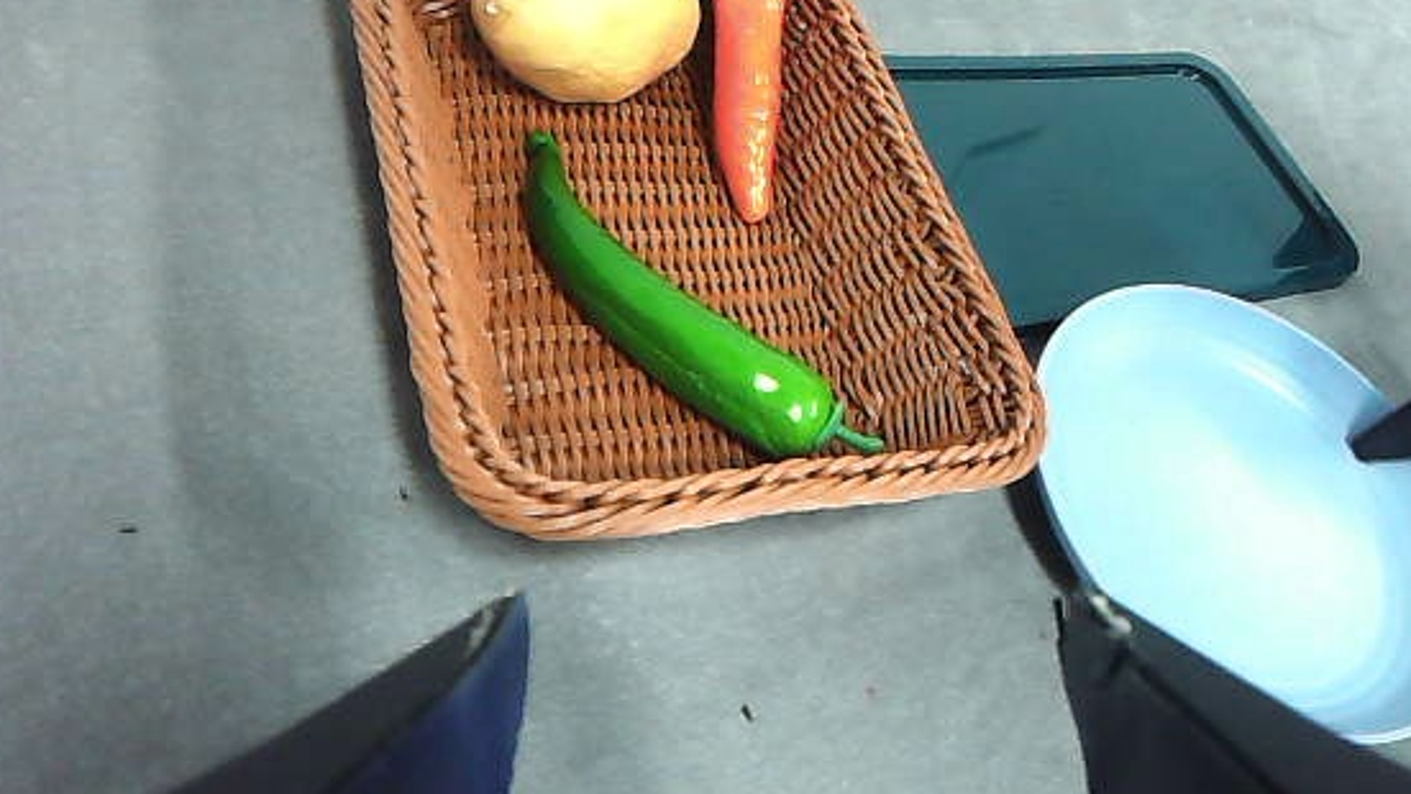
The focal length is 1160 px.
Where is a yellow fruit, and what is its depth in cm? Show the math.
Pixel: (585, 6)
Endpoints: (472, 12), (700, 12)
Apparent size = 700 − 472 = 228 px
Real size ≈ 8.3 cm
Depth = focal length × real size ÷ apparent size = 1160 × 8.3 ÷ 228 = 42.2 cm
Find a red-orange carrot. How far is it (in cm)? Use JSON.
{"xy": [749, 21], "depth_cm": 44.8}
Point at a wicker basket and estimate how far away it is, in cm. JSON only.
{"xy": [449, 329], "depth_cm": 32.8}
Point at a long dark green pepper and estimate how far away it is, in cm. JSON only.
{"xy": [679, 329], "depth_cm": 37.2}
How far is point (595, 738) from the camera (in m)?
0.328
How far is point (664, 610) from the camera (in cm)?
35.6
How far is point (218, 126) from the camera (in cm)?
40.6
